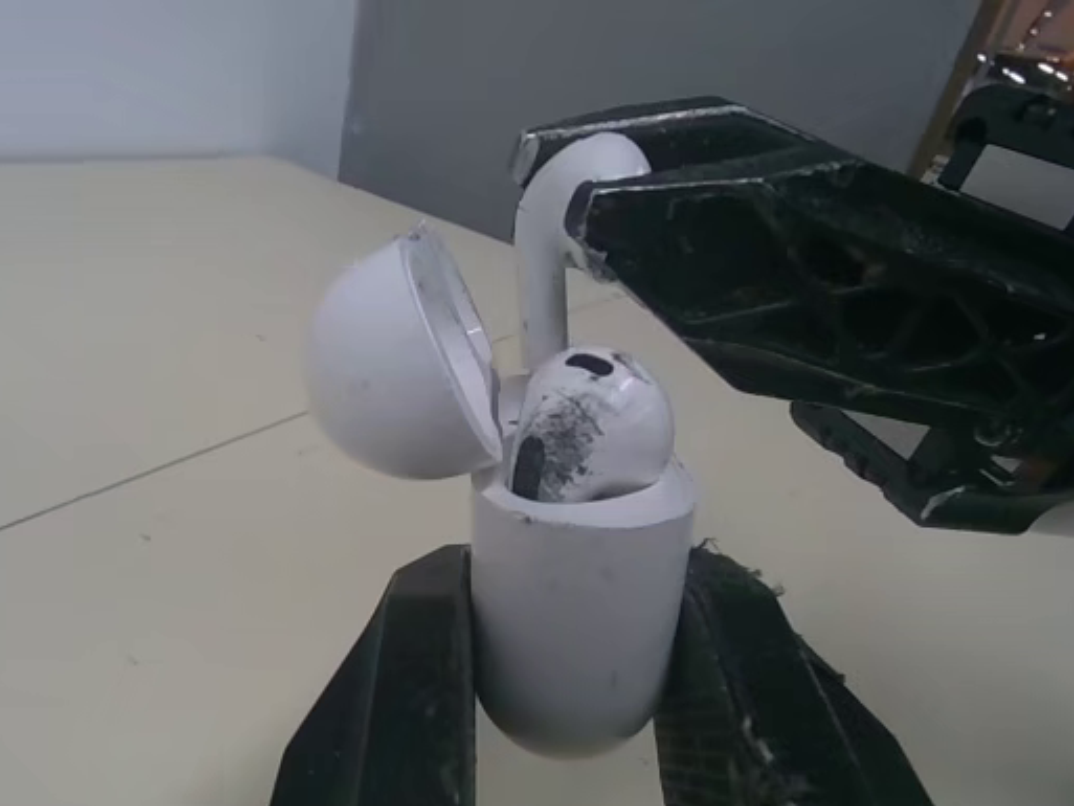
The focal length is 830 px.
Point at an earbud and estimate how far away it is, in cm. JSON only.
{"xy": [597, 417], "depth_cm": 7.0}
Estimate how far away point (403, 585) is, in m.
0.08
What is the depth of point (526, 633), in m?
0.07
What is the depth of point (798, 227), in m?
0.08
